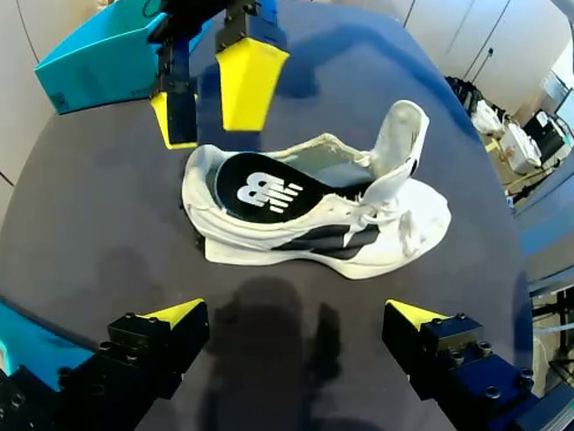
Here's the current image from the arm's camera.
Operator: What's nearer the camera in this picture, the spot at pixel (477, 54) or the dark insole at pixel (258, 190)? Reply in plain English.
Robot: When the spot at pixel (477, 54) and the dark insole at pixel (258, 190) are compared by distance to the camera, the closer is the dark insole at pixel (258, 190).
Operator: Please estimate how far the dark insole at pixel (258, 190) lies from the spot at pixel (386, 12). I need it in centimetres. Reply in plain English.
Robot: The actual distance between the dark insole at pixel (258, 190) and the spot at pixel (386, 12) is close to 221.1 cm.
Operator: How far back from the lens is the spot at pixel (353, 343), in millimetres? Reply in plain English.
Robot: The spot at pixel (353, 343) sits 230 mm from the camera.
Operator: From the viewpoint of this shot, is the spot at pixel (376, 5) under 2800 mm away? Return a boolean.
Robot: true
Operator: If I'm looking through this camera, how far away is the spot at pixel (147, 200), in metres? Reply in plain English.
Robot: The depth of the spot at pixel (147, 200) is 0.280 m.
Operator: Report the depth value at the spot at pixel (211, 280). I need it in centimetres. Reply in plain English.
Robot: Along the camera's viewing axis, the spot at pixel (211, 280) is 24.8 cm out.
